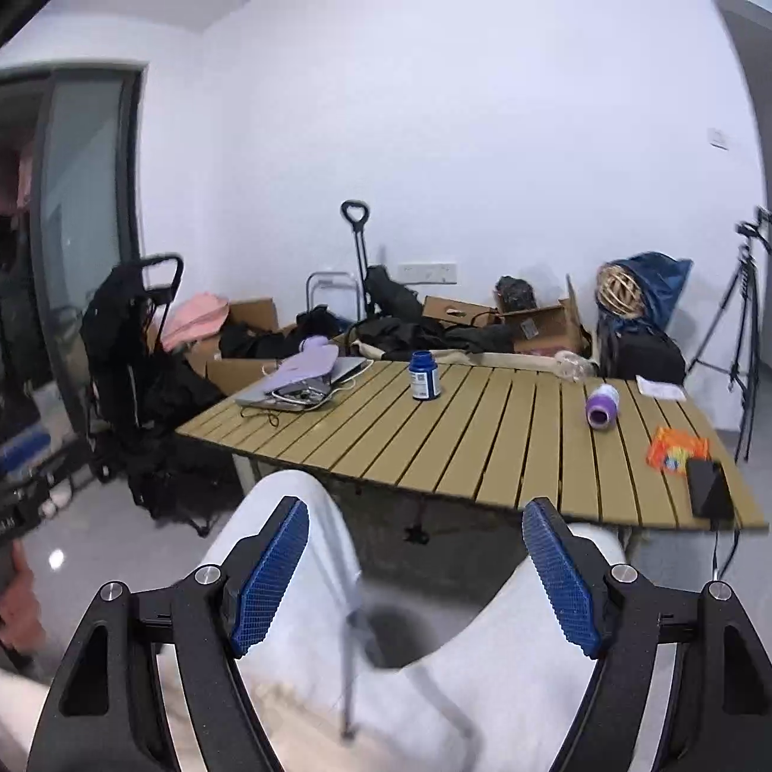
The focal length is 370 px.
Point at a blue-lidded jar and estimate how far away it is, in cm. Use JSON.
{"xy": [425, 374], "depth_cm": 76.6}
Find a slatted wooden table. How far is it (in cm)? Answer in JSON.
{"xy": [481, 458], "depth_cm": 58.1}
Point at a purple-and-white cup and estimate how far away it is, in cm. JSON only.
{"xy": [601, 407], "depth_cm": 61.6}
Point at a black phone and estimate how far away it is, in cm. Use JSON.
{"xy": [708, 480], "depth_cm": 43.1}
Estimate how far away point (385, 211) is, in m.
1.401
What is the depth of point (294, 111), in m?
1.287
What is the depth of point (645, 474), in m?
0.490
